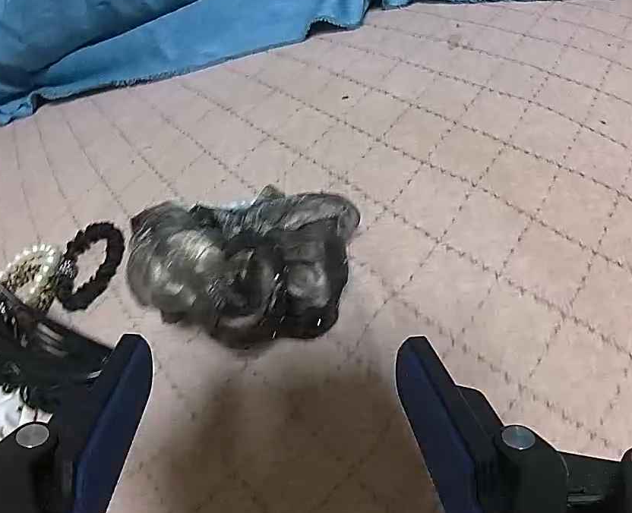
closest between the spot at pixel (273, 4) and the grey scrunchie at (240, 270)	The grey scrunchie at (240, 270)
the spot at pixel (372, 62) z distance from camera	12 in
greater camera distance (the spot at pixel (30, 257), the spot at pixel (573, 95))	The spot at pixel (30, 257)
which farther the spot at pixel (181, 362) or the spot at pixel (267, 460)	The spot at pixel (181, 362)
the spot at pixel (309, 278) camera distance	7 in
